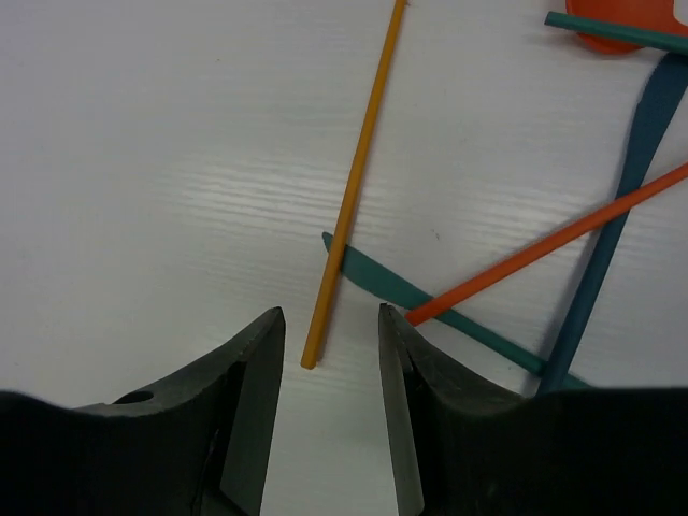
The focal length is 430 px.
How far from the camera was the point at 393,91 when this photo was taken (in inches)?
7.88

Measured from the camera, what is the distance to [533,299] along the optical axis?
192 mm

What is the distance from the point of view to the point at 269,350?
11.4 centimetres

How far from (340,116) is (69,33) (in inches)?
6.36

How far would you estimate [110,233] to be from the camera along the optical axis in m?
0.232

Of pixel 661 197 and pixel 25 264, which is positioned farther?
pixel 25 264

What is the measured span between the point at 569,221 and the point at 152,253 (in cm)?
20.8

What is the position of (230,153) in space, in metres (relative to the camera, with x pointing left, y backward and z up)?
(0.059, -0.217, 0.055)

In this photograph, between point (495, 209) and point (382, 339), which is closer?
point (382, 339)

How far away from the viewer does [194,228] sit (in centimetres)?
22.2

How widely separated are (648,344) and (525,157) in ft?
0.323

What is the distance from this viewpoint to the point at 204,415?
2.53 inches

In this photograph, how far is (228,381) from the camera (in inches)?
3.28

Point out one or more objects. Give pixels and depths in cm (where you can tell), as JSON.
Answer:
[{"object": "orange-red stick", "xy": [559, 242], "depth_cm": 18.2}, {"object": "copper-orange stick", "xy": [355, 183], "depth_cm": 20.1}, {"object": "orange spoon", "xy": [638, 12]}, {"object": "teal knife", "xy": [387, 282], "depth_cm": 20.4}, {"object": "blue utensil", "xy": [624, 183], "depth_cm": 18.0}]

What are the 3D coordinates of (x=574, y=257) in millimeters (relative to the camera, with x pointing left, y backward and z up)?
(-102, -188, 2)

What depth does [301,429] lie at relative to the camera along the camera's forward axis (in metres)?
0.216

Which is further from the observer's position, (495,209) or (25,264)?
(25,264)

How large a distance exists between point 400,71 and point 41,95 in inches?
7.89
